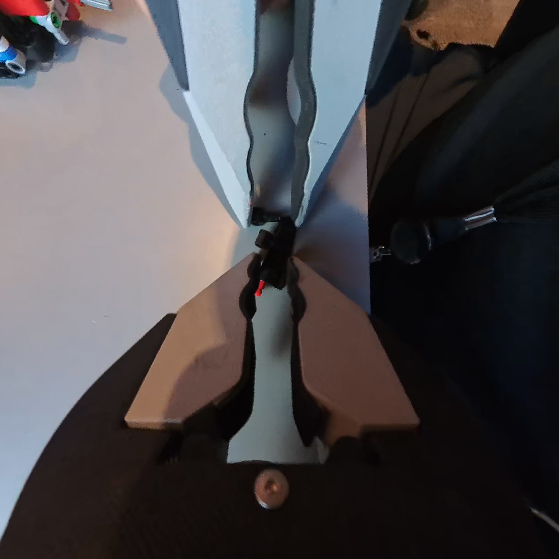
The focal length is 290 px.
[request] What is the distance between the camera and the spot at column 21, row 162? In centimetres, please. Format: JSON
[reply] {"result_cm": 15.3}
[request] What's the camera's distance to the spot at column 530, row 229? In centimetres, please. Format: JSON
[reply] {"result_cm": 13.4}
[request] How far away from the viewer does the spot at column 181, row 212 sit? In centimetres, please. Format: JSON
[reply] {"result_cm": 15.6}
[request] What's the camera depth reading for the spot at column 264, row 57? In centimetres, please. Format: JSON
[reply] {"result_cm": 17.1}
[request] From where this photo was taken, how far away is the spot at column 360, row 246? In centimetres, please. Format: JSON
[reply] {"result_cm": 16.1}
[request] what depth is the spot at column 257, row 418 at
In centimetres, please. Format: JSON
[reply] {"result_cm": 14.4}
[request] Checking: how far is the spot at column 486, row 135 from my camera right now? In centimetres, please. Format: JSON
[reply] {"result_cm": 15.9}
